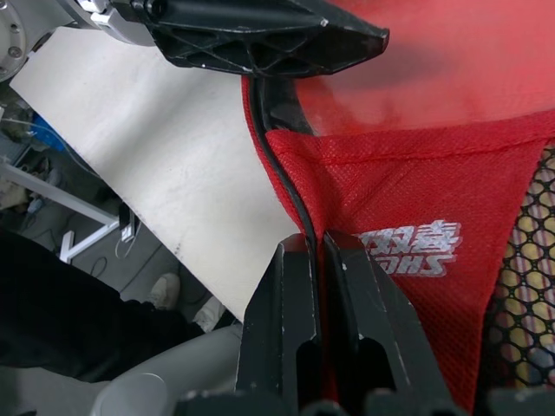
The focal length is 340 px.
> Verify: the spot at (307, 128) has smaller depth from the camera than the white logo at (408, 247). Return a boolean.
false
> What's the distance from my viewpoint to the spot at (506, 203)?
Somewhere near 3.6 inches.
> Quick one: depth of the spot at (543, 237)?
3.5 inches or so.
> What's the distance between the spot at (537, 238) and the white logo at (408, 247)?
They're about 1.3 inches apart.
> In three-dimensional space, how far apart are the spot at (307, 128) and the spot at (483, 75)?
My estimate is 2.5 inches.
